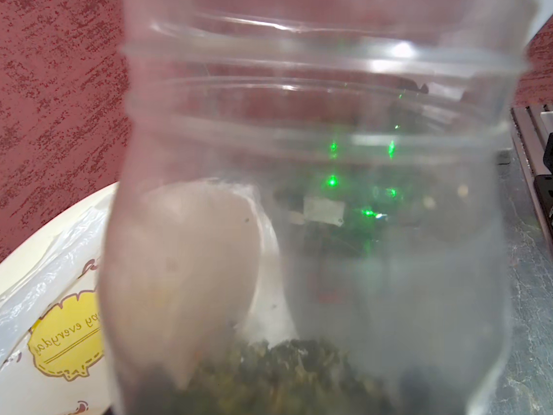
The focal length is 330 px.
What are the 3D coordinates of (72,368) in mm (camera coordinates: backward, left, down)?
(-297, 176, 129)

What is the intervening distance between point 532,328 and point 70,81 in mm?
788

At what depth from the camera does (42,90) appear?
53.4 centimetres

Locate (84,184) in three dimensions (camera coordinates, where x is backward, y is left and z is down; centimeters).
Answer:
(-60.8, 34.9, -4.2)

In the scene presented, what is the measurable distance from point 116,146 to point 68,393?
49.4 cm

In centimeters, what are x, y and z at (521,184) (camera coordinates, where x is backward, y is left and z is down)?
(-55.5, -42.3, -3.9)

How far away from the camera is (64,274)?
0.30 metres

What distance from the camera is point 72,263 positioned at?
12.04 inches

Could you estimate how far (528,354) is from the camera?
1.311 ft

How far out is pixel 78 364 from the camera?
30.4 centimetres

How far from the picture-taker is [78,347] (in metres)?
0.32

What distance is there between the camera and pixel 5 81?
48.7 cm

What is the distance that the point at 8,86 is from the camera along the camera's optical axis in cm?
49.0

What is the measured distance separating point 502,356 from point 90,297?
1.557ft

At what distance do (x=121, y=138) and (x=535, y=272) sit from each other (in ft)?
2.46

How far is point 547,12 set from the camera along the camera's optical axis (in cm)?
27.4
